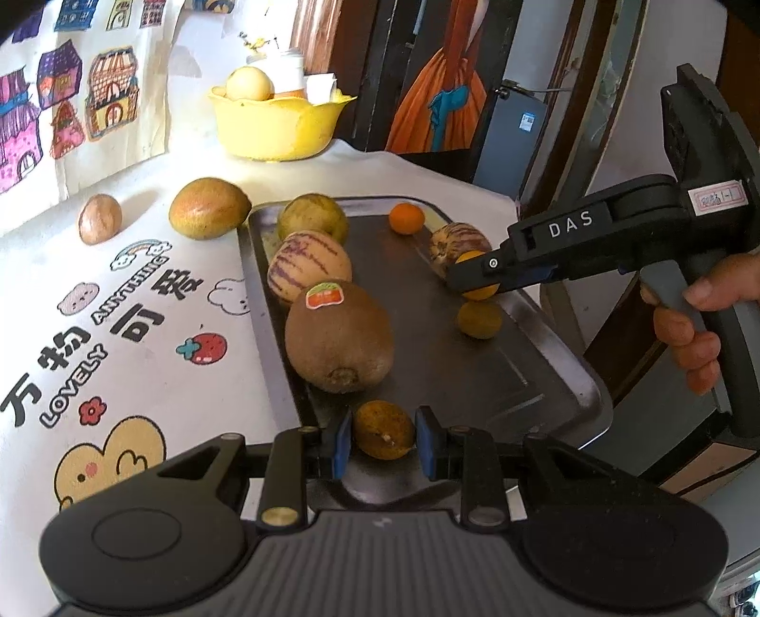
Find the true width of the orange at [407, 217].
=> 34mm.
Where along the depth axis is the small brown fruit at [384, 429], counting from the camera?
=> 126mm.
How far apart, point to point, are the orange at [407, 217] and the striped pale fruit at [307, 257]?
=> 146mm.
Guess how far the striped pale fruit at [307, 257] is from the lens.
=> 198mm.
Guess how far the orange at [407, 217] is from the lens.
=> 313mm.
